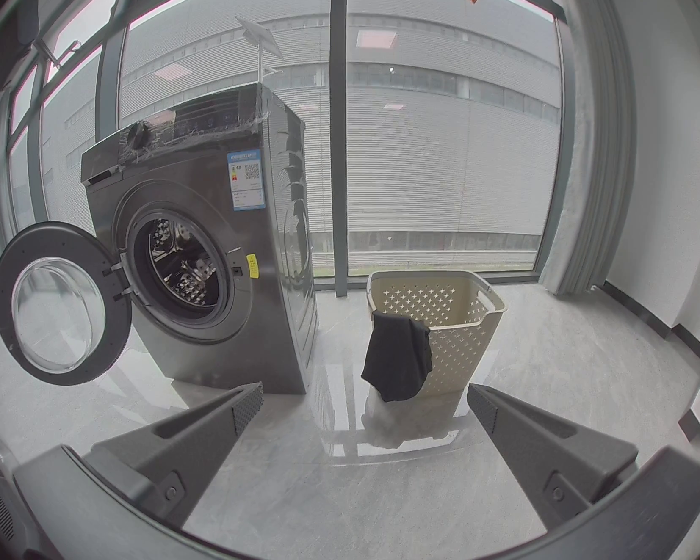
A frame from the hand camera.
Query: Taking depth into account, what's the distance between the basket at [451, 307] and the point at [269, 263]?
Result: 644 mm.
